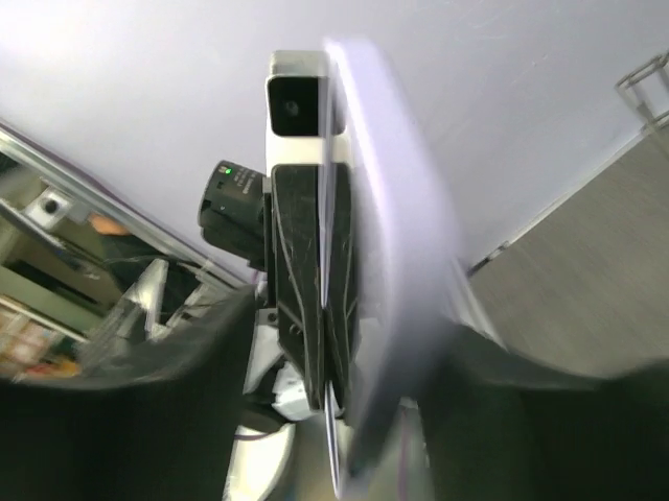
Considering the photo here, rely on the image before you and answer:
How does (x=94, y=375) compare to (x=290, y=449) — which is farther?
(x=290, y=449)

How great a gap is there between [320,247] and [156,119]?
1.602ft

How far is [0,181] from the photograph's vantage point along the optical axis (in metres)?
0.582

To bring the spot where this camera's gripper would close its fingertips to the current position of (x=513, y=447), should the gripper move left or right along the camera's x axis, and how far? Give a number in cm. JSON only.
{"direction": "right", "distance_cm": 2.8}

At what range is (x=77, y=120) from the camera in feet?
1.883

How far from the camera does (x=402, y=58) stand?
1.894ft

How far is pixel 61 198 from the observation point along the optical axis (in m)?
0.601

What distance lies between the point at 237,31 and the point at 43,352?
164.17 inches

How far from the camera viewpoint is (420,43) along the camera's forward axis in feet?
1.860

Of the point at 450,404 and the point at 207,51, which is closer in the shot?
the point at 450,404

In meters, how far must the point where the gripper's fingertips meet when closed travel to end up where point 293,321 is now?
0.062

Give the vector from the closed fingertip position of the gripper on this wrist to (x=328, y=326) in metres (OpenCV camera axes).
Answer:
(0.000, 0.016, 0.032)

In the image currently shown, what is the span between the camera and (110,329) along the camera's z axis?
691 millimetres

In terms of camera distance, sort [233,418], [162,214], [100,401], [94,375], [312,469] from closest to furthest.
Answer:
[100,401], [94,375], [233,418], [162,214], [312,469]

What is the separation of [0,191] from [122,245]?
17.7 cm

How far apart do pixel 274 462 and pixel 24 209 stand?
573 mm

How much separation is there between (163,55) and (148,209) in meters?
0.233

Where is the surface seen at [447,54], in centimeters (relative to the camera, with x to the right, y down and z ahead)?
(15.9, -27.7, 57.7)

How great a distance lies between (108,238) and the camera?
0.674m

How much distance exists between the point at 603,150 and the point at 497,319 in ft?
1.117

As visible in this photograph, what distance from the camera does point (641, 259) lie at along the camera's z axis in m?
0.478

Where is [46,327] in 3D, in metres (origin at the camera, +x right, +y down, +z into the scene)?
(-2.628, 0.702, 3.675)

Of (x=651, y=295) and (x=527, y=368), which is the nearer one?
(x=527, y=368)

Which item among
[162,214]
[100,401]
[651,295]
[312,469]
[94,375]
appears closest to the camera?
[100,401]

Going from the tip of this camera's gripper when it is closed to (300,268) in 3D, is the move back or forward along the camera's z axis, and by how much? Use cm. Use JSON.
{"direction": "forward", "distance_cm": 4.3}

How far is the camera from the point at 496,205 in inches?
27.79

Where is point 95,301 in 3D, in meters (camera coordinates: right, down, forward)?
(-2.361, 0.503, 3.987)
